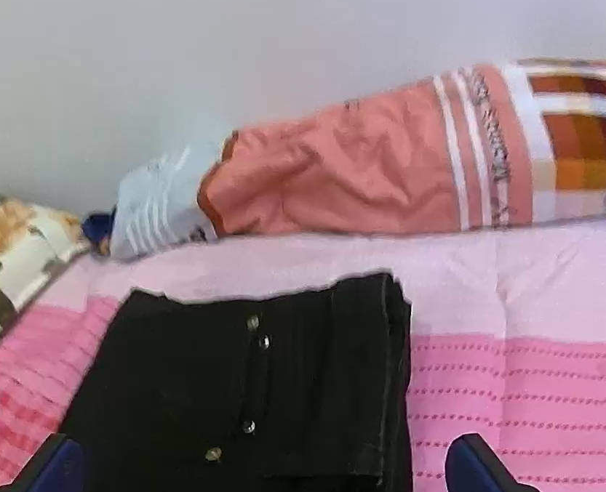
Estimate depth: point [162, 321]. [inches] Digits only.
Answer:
13.6
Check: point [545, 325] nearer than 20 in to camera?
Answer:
Yes.
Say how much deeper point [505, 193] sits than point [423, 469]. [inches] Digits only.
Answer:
6.5
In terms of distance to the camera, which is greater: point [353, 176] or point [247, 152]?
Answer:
point [247, 152]
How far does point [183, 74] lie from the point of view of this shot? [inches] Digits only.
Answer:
23.1
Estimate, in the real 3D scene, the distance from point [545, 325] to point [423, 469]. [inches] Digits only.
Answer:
5.8
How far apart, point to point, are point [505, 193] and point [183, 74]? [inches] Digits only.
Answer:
17.6
